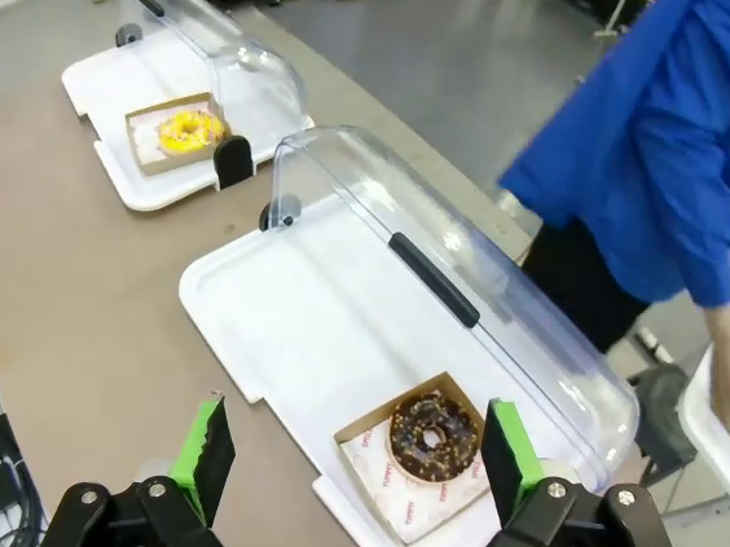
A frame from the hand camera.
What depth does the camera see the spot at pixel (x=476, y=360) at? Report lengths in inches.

21.0 inches

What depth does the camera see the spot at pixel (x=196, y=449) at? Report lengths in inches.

4.2 inches

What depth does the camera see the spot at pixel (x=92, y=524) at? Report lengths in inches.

3.0 inches

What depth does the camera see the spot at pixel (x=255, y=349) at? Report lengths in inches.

19.3 inches

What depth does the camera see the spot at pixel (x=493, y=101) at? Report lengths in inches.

98.1 inches

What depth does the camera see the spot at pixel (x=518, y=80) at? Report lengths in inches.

106.0 inches

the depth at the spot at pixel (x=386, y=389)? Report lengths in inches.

19.4 inches

